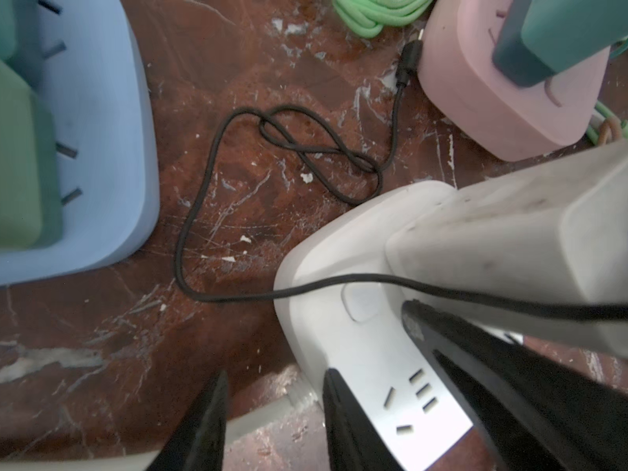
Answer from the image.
Out of the pink block near (491, 103) and the blue block near (113, 163), which is closer to where the gripper's fingertips are?
blue block
In this shot, which object is farther from the gripper's fingertips, the white plug near (511, 252) or the white socket near (360, 354)?
white plug
